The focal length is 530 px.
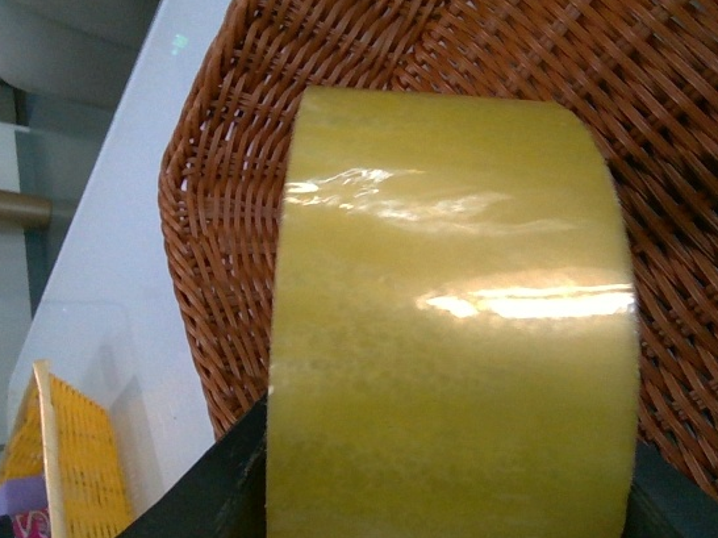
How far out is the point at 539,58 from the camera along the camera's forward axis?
0.546 ft

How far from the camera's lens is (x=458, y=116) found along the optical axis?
83 mm

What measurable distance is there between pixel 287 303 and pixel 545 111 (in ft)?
0.181

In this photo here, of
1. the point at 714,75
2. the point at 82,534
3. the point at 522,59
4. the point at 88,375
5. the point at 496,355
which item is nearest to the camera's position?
the point at 496,355

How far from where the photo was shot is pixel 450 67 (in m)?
0.192

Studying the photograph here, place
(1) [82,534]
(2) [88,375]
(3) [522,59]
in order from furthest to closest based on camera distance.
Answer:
(2) [88,375], (1) [82,534], (3) [522,59]

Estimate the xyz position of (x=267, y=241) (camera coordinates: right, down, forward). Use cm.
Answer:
(-4.1, -1.2, 23.8)

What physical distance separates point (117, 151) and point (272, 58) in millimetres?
360

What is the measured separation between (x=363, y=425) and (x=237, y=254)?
17.6cm

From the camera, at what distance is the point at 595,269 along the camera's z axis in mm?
69

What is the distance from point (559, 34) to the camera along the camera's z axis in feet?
0.528

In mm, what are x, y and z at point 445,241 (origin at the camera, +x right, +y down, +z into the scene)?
(12, -4, 70)

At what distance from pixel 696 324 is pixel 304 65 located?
166 millimetres

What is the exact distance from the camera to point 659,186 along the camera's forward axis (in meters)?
0.137

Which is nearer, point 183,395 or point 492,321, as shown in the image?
point 492,321

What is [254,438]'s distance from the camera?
0.077 m

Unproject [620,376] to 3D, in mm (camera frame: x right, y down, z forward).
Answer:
(34, 14, 66)

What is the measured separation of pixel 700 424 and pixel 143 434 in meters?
0.393

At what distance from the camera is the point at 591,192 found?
2.90 inches

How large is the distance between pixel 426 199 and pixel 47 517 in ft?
1.738

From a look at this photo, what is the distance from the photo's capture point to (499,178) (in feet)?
0.244

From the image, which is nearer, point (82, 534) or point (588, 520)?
point (588, 520)

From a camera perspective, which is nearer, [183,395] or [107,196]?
[183,395]
